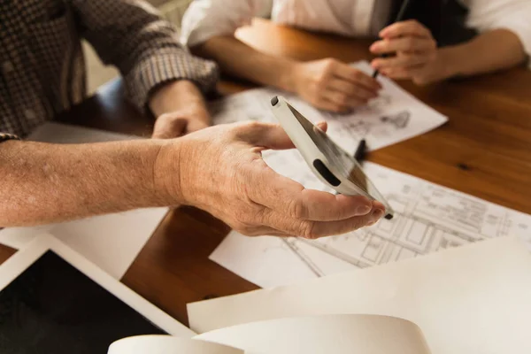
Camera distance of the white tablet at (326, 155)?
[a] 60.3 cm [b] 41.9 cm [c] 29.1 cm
b
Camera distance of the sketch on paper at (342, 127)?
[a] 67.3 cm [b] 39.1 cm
a
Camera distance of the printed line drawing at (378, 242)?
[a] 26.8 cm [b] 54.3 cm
b
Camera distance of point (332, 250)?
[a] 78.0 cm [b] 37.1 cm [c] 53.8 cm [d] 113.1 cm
c
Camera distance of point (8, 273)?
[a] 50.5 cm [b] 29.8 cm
a
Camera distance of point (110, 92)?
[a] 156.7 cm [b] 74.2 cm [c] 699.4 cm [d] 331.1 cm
b
